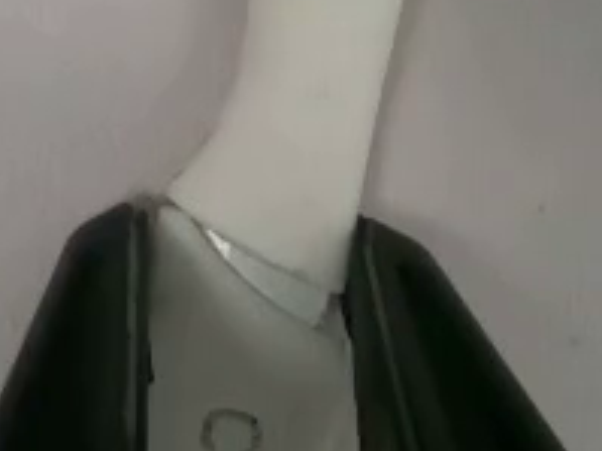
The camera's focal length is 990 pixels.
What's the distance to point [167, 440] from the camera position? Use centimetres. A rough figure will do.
Looks like 12 centimetres.
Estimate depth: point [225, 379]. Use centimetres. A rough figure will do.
The depth is 12 centimetres.
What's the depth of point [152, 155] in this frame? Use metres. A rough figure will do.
Point [152, 155] sits about 0.13 metres away.
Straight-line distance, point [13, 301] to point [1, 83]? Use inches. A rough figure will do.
Roughly 1 inch.
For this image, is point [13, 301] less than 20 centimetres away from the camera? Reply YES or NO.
YES
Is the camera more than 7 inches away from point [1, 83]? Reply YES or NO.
NO
